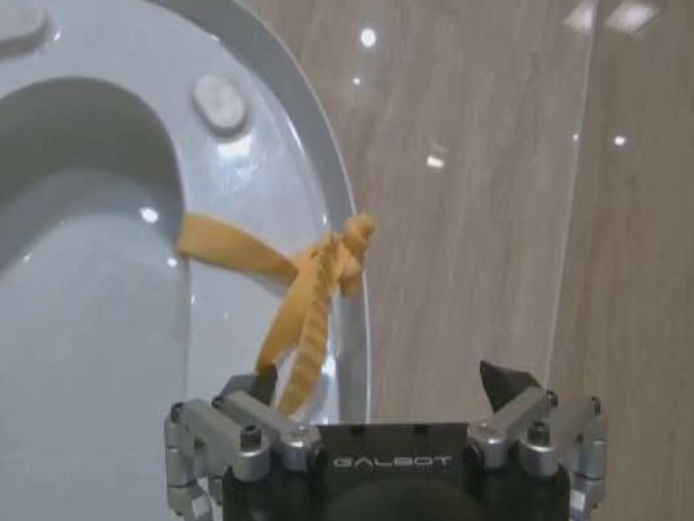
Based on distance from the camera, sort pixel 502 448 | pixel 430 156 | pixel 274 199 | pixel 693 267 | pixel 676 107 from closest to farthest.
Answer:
pixel 502 448
pixel 274 199
pixel 693 267
pixel 676 107
pixel 430 156

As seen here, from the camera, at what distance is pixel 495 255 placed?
0.585 metres

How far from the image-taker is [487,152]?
0.604 meters

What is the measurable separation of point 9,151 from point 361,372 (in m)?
0.241

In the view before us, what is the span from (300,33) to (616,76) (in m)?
0.448

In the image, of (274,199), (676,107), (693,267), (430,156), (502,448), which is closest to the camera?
(502,448)

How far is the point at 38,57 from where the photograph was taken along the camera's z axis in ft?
0.887

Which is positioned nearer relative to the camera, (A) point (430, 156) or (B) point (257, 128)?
(B) point (257, 128)

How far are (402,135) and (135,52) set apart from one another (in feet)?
1.243

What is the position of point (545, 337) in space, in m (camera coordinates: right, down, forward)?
(0.275, 0.080, 0.578)

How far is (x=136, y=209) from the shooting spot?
0.960 ft

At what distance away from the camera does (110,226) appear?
0.290m

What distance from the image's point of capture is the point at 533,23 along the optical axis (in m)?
0.643

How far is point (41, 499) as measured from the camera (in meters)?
0.256

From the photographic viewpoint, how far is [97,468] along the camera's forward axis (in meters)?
0.261

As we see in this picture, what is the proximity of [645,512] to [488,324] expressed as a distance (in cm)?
22.9

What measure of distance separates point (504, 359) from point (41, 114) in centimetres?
52.6

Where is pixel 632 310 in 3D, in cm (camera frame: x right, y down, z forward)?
(32.2, 4.2, 46.5)

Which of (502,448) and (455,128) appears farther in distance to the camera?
(455,128)

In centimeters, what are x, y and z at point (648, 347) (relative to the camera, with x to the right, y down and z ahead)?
(31.6, 6.8, 43.2)

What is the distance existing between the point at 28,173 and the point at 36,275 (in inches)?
1.96

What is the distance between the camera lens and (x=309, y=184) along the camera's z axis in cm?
27.5
